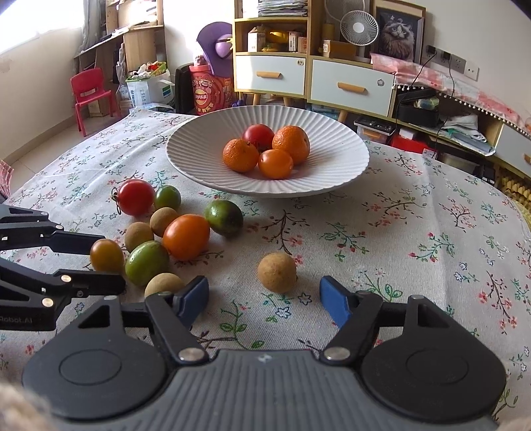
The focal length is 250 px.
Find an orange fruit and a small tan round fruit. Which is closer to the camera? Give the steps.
Orange fruit: pixel (240, 154), depth ≈ 23.3 cm
Small tan round fruit: pixel (277, 268), depth ≈ 14.6 cm
Depths: 14.6 < 23.3
Closer: small tan round fruit
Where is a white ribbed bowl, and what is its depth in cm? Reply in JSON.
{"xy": [338, 157], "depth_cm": 24.5}
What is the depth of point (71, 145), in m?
1.292
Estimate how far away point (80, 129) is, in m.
1.504
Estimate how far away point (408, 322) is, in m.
0.063
